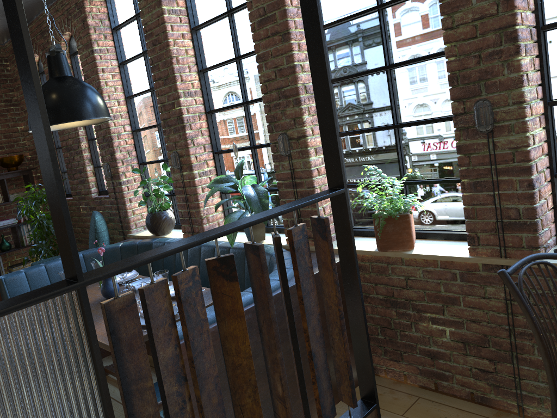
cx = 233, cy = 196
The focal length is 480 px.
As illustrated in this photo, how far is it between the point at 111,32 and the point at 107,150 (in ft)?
3.84

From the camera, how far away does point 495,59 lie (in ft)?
6.94

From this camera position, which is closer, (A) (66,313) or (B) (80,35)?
(A) (66,313)

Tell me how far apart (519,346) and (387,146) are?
1270 mm

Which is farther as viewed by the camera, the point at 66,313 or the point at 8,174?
the point at 8,174

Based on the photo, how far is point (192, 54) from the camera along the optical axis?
12.9ft

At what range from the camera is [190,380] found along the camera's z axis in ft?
6.79

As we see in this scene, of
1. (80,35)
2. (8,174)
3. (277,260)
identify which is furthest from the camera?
(8,174)

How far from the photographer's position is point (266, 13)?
9.82 feet

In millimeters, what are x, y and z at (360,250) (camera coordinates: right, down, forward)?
(751, 318, 2823)

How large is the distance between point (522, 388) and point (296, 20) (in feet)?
7.67

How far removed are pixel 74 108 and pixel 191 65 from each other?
132 cm

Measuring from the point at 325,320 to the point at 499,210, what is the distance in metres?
1.07

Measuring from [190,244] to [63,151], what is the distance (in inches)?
204

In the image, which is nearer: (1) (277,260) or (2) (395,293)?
(1) (277,260)

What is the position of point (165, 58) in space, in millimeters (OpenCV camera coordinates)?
(-543, -1106, 3842)

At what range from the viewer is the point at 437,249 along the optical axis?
2582 millimetres

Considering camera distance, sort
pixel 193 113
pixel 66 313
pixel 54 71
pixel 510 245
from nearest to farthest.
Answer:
pixel 66 313 → pixel 510 245 → pixel 54 71 → pixel 193 113

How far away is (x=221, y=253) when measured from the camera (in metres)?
3.56

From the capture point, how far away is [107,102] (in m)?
4.74

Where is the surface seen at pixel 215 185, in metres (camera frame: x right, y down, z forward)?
(-0.13, -0.08, 3.59)

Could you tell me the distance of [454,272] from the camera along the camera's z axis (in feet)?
8.07

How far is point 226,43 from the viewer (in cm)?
372
